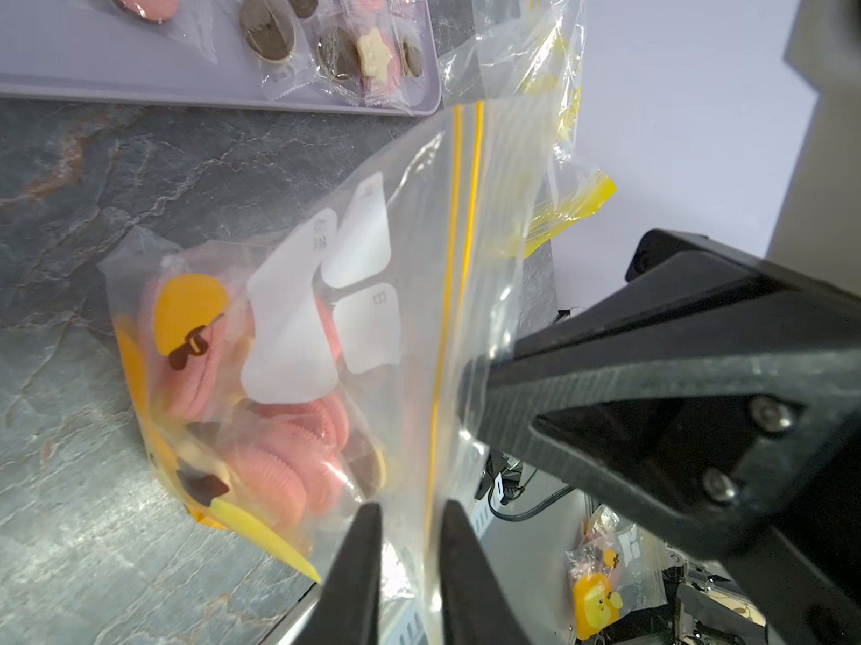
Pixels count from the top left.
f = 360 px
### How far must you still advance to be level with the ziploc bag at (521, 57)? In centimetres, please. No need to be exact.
In the pointing direction, the distance still to close between the jaws and the ziploc bag at (521, 57) is 33 cm.

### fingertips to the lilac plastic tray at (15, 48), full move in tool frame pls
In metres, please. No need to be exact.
In the gripper's own frame, the offset from the fingertips to the lilac plastic tray at (15, 48) is 0.15 m to the left, 0.11 m up and 0.11 m forward.

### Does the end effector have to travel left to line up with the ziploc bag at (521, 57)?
No

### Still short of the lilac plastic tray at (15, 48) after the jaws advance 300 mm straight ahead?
No

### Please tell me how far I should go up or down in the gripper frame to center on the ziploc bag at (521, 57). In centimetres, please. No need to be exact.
The TCP, moving up or down in the gripper's frame to center on the ziploc bag at (521, 57), needs to go 14 cm up.

